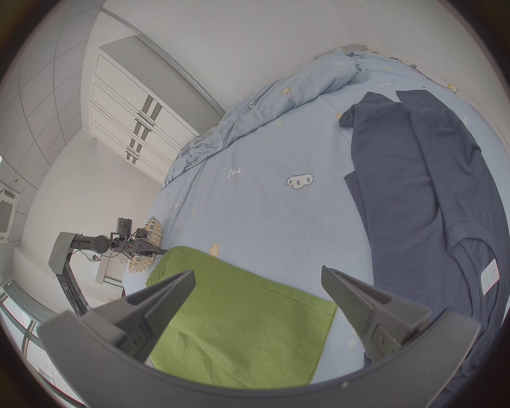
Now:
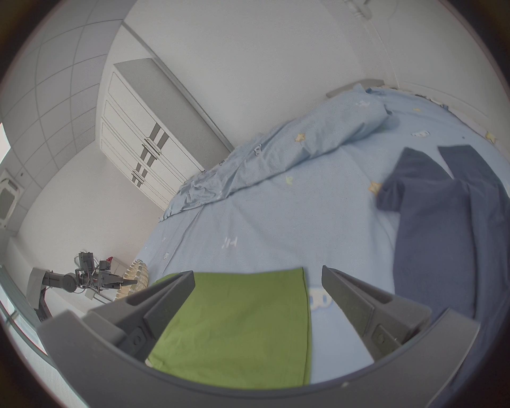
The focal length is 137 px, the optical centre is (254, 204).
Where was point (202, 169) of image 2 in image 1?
[197, 134]
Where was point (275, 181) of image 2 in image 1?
[268, 126]
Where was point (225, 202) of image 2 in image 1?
[226, 150]
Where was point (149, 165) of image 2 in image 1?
[143, 138]
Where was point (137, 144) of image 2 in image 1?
[129, 120]
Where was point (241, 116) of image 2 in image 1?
[232, 81]
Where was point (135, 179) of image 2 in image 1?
[129, 156]
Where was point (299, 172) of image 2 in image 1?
[286, 117]
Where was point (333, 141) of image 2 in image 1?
[313, 92]
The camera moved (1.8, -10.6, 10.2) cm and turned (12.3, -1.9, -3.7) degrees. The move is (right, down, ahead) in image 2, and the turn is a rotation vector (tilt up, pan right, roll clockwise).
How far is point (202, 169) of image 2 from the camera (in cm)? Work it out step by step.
Same point in image 1: (197, 134)
Lens distortion: too large to triangulate
Depth ≈ 126.4 cm
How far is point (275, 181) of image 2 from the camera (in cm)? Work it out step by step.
Same point in image 1: (268, 126)
Lens distortion: too large to triangulate
Depth ≈ 40.4 cm
